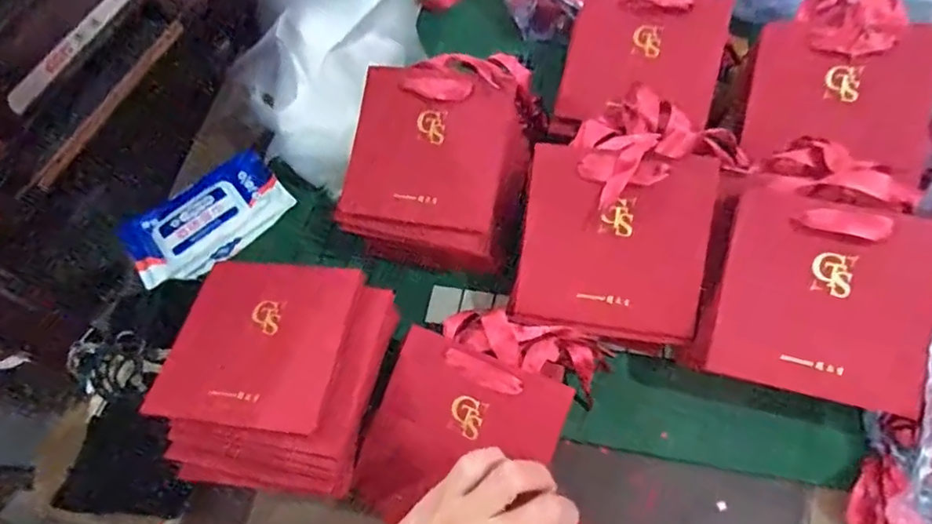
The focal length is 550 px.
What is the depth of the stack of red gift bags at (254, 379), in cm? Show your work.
Edge pixels: (154, 380), (377, 379)
Actual span ≈ 18.1 cm
Span in pixels = √((377 - 154)² + (380 - 379)²) = 223 px
Distance = focal length · actual span / span in pixels = 550 · 18.1 / 223 = 44.6 cm
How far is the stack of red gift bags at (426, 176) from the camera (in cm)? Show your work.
Edge pixels: (444, 54), (446, 270)
Actual span ≈ 19.9 cm
Span in pixels = √((446 - 444)² + (270 - 54)²) = 216 px
Distance = focal length · actual span / span in pixels = 550 · 19.9 / 216 = 50.7 cm
